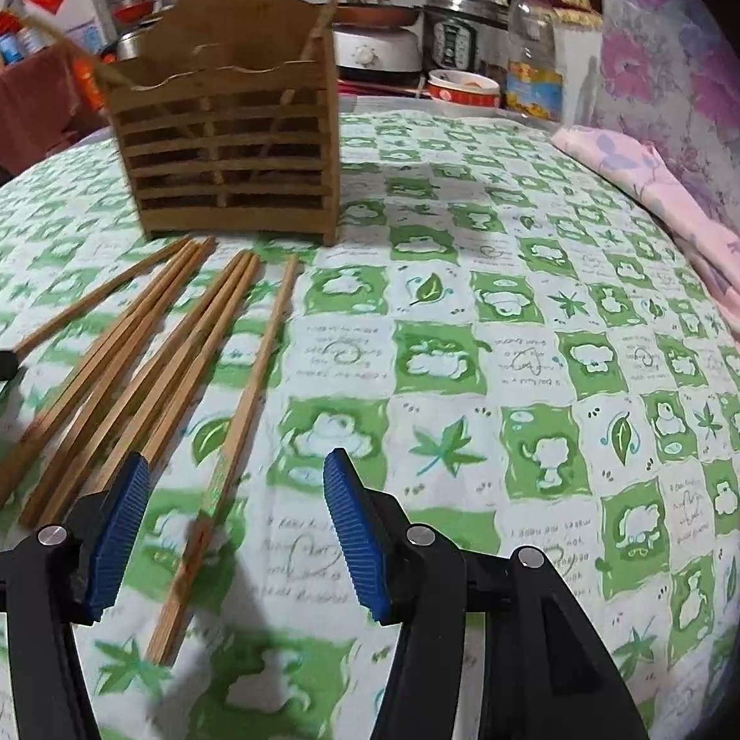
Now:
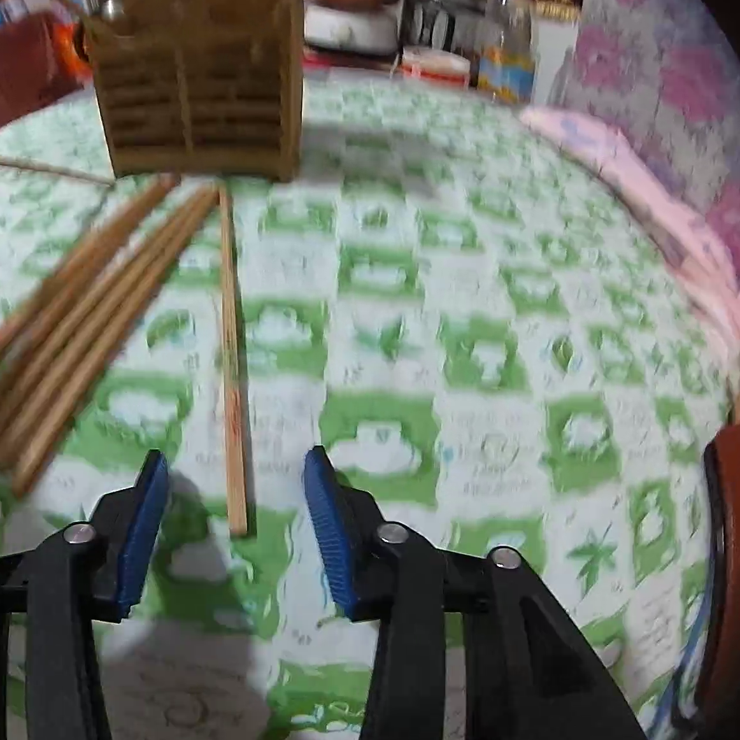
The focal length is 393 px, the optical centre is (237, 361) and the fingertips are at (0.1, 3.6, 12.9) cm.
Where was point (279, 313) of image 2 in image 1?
[335, 421]
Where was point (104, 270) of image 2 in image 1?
[139, 360]
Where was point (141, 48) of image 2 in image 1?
[162, 97]
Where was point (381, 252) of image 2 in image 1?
[439, 331]
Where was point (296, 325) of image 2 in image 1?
[353, 435]
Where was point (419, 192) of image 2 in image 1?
[470, 247]
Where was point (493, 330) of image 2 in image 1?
[554, 423]
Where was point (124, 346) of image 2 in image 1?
[168, 459]
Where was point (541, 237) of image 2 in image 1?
[595, 292]
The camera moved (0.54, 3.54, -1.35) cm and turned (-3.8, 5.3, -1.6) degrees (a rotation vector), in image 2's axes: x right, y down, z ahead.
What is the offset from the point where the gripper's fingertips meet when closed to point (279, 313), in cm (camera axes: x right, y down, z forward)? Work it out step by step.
Match in image 1: (335, 421)
Lens distortion: small
Corrected for the turn = (335, 421) rotated by (3.8, -5.3, 1.6) degrees = (295, 396)
Shift in y = 396 - 313 = 83 px
Pixels from centre = 396 - 361 = 35 px
Depth = (focal length * move down - pixels from centre * move ahead) / shift = (393 * 3.54 - 35 * (-1.35)) / 83 = (1391.22 - (-47.25)) / 83 = 1438.47 / 83 = 17.3 cm
Right of the camera = (x - centre x) * depth / focal length = (279 - 237) * 17.3 / 393 = 1.8 cm
Down from the camera = (y - centre y) * depth / focal length = (313 - 361) * 17.3 / 393 = -2.1 cm
From the fingertips = (right, down, depth) - fingertips = (1.8, -2.1, 17.3) - (0.1, 3.6, 12.9) = (1.7, -5.7, 4.4) cm
Would the fingertips close on that exact spot? no
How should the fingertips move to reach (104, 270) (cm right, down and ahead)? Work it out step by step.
Match in image 1: (139, 360)
Lens distortion: too large to triangulate
Depth by eye ~ 20.3 cm
Right of the camera ~ -7.3 cm
Down from the camera ~ -5.0 cm
From the fingertips = (right, down, depth) - fingertips = (-7.3, -5.0, 20.3) - (0.1, 3.6, 12.9) = (-7.4, -8.6, 7.4) cm
Would the fingertips close on that exact spot? no
